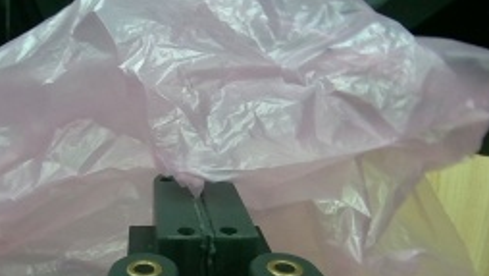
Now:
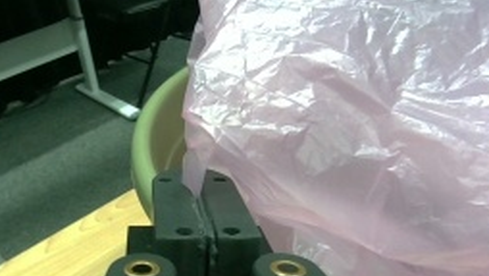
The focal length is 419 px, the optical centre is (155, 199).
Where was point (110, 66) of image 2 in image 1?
out of view
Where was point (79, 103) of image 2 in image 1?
out of view
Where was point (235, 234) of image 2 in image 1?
on the gripper
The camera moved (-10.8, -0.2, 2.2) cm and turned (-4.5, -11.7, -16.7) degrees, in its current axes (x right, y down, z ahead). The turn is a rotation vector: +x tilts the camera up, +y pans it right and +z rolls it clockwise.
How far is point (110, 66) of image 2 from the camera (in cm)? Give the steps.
Same point in image 1: out of view, so can't triangulate
Depth ≈ 232.8 cm
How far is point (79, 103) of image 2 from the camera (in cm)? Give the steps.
Same point in image 1: out of view, so can't triangulate
Depth ≈ 207.3 cm
